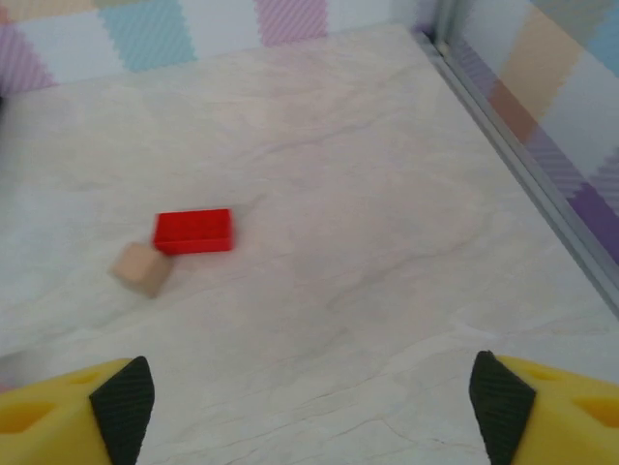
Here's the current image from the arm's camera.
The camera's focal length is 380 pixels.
- How wide is the wooden block @ 142,268 where the fingers would close on it (meters)? A rough figure will do. Number only.
= 0.04
- I want to know how far the pink strip @ 286,21 is from the wooden block @ 142,268. Report lengths in meters. A rough figure will do. Number only.
= 0.37
- what is distance of the wooden block @ 142,268 to the camera
Report lengths in meters. A rough figure will do. Number only.
= 0.29
